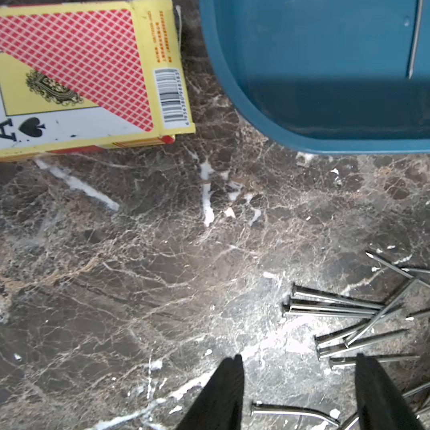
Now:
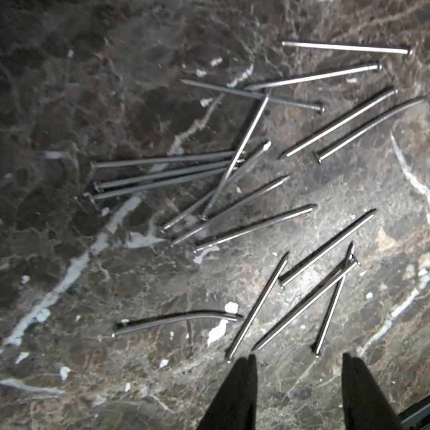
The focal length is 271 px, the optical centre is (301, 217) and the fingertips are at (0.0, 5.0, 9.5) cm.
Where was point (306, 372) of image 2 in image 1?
out of view
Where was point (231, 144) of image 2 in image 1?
[380, 300]
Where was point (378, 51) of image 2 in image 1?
out of view
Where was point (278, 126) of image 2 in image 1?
[412, 296]
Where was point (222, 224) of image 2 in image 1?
[353, 351]
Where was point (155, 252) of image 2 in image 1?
[301, 358]
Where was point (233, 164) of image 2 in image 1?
[379, 315]
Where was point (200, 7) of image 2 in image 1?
[394, 213]
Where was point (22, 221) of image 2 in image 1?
[227, 312]
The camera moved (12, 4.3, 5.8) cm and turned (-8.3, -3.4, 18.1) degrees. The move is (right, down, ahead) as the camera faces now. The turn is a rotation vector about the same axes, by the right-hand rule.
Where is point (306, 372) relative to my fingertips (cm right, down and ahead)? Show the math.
In image 1: out of view, so can't triangulate
Depth ≈ 18.5 cm
Right of the camera ≈ 0.4 cm
Down from the camera ≈ 10.0 cm
Offset = (right, down, depth) - fingertips = (0.4, 10.0, 18.5) - (0.0, 5.0, 9.5) = (0.4, 5.0, 9.0) cm
Would the fingertips close on that exact spot? no
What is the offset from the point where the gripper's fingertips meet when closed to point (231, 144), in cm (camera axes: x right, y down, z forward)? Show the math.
In image 1: (380, 300)
Lens distortion: small
With the camera's turn undone = (380, 300) rotated by (8.3, 3.4, -18.1) degrees = (411, 230)
Disparity in x = 411 - 231 = 180 px
Pixels from centre = 411 - 301 = 110 px
Depth = (focal length × move right - pixels from centre × move ahead) / disparity = (271 × 12 - 110 × 5.8) / 180 = (3252 - 638) / 180 = 2614 / 180 = 14.5 cm
Right of the camera ≈ -3.7 cm
Down from the camera ≈ -3.6 cm
Offset = (right, down, depth) - fingertips = (-3.7, -3.6, 14.5) - (0.0, 5.0, 9.5) = (-3.7, -8.6, 5.0) cm
Would the fingertips close on that exact spot? no
